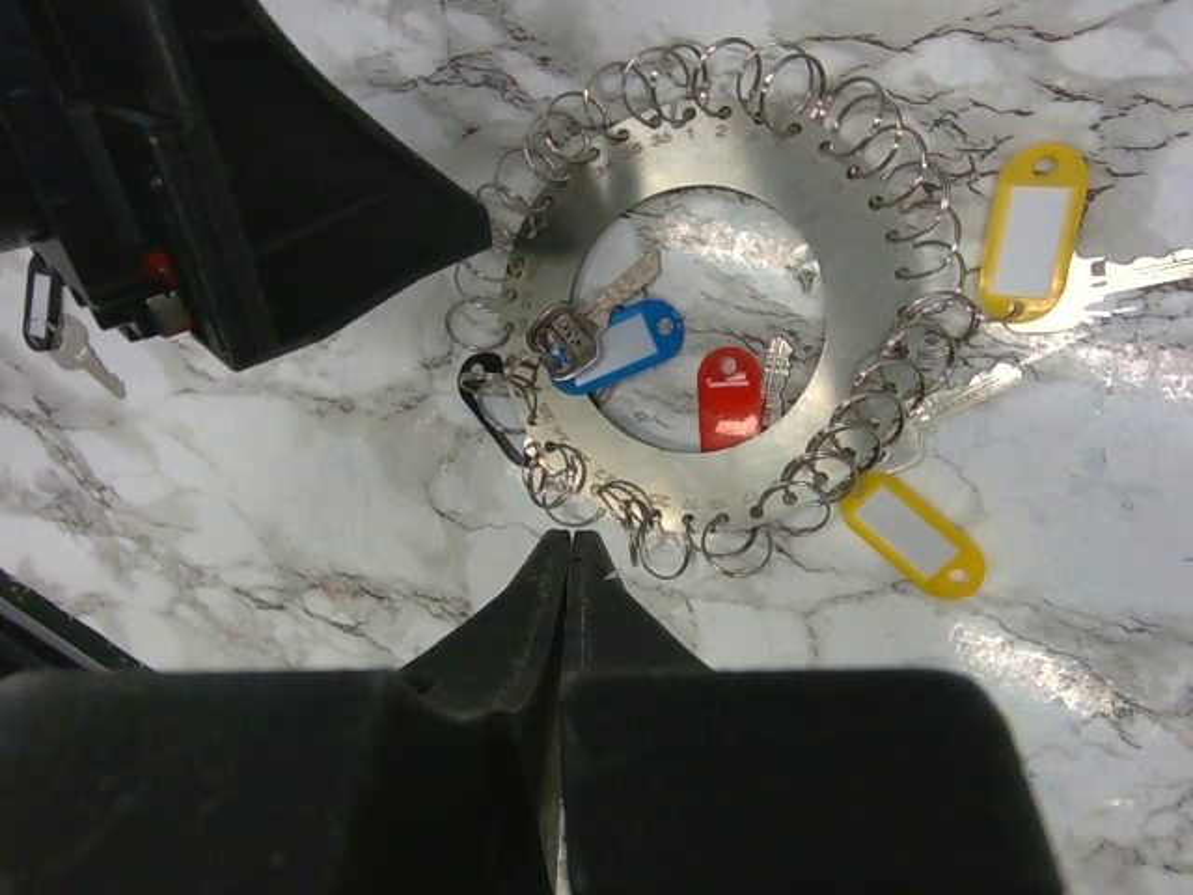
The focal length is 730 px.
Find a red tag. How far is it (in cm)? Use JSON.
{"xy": [731, 371], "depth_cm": 24.0}
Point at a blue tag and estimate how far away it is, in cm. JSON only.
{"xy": [644, 336], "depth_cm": 24.9}
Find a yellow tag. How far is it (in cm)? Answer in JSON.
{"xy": [942, 560], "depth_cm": 22.6}
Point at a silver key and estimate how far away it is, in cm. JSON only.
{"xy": [71, 353], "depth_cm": 35.3}
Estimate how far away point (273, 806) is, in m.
0.03
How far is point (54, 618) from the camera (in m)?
0.39
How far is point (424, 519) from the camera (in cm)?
29.3
